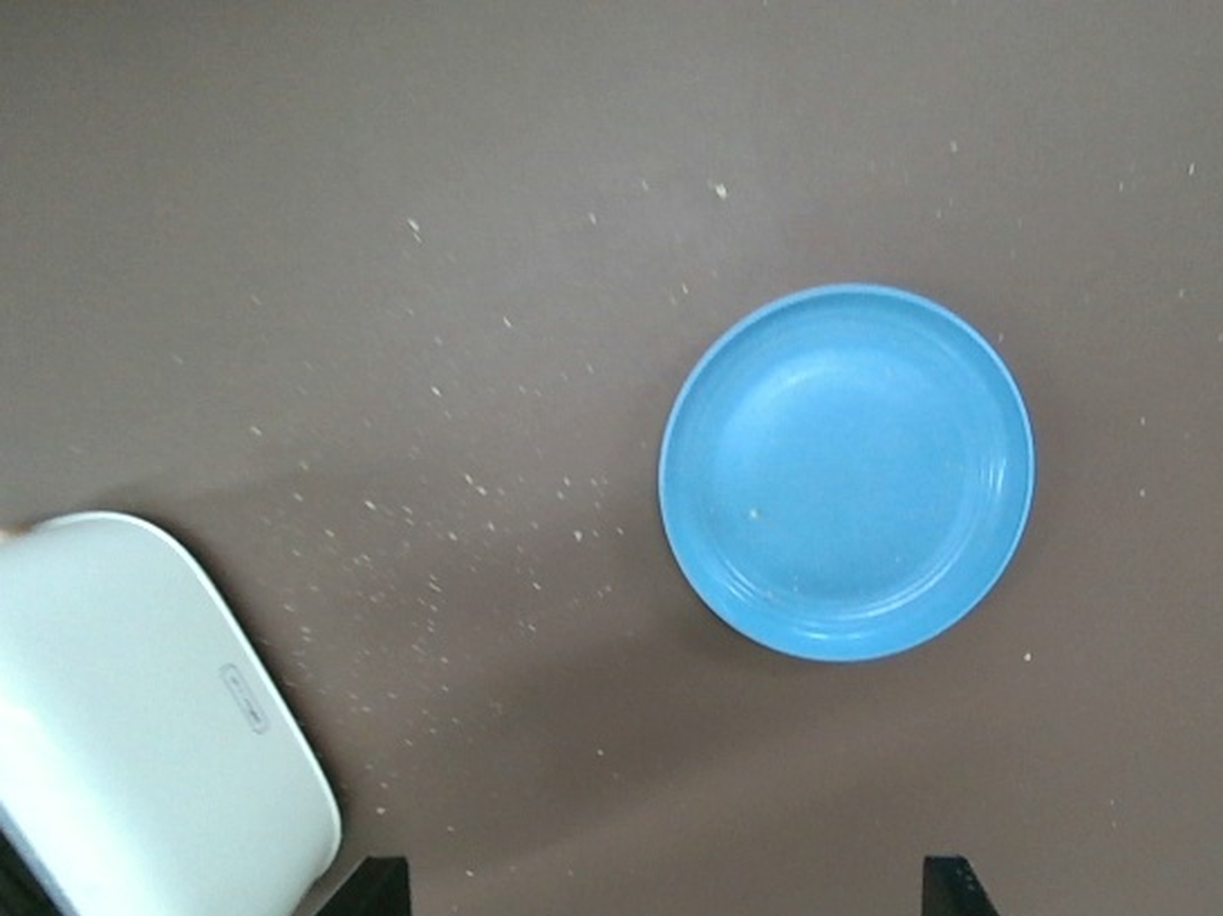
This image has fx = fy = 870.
Q: How broad is the blue plate at column 847, row 471 in cm? Roughly is fine. Number only.
A: 20
